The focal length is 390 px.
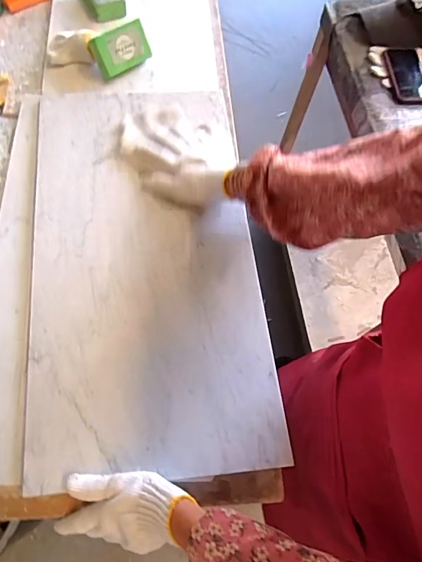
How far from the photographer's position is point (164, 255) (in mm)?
553

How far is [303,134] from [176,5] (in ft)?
3.229

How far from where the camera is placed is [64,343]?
0.470 m

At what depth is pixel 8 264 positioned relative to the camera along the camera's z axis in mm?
532

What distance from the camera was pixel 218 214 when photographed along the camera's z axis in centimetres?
57.8

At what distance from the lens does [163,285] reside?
0.526 meters

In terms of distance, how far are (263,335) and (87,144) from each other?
0.411m

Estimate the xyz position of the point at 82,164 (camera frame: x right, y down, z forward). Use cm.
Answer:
(-20.1, -17.8, 61.1)

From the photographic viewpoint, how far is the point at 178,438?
1.439ft

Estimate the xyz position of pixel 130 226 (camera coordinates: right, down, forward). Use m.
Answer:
(-0.118, -0.075, 0.567)

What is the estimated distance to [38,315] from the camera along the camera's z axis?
18.87 inches

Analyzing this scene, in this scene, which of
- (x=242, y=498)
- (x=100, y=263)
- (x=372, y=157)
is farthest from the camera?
(x=100, y=263)

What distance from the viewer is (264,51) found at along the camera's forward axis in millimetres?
2205

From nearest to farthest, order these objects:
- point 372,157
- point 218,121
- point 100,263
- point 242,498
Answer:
point 372,157
point 242,498
point 100,263
point 218,121

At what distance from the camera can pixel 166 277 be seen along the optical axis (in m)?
0.533

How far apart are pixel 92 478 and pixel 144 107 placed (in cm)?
56.9

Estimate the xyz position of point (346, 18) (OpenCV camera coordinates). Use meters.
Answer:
(0.306, -0.597, 0.978)

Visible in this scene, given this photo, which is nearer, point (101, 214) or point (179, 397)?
point (179, 397)

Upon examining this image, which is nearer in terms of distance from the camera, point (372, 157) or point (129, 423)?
point (372, 157)

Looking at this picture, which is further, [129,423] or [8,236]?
[8,236]

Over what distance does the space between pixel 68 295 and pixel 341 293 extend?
3.311 feet

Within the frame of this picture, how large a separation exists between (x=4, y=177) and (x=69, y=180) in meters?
0.113

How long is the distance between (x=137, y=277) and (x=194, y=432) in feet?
0.714
